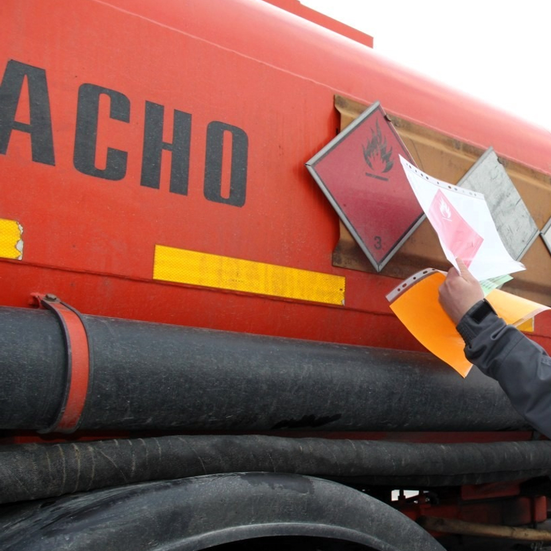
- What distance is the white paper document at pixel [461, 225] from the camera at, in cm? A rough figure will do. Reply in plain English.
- From the viewpoint of this photo, the white paper document at pixel [461, 225] is 204 cm away.
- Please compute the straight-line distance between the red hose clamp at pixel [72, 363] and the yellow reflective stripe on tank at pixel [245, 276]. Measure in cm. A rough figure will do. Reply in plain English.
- Taking depth into account, the red hose clamp at pixel [72, 363] and the yellow reflective stripe on tank at pixel [245, 276] are 42 cm apart.
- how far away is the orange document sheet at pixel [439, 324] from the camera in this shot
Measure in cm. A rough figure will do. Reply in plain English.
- The orange document sheet at pixel [439, 324] appears at a camera distance of 202 cm.
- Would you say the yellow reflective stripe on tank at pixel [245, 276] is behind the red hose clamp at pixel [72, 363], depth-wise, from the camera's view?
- Yes.
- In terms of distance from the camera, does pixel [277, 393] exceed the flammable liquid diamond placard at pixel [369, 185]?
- No.
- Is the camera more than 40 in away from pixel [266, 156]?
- Yes.
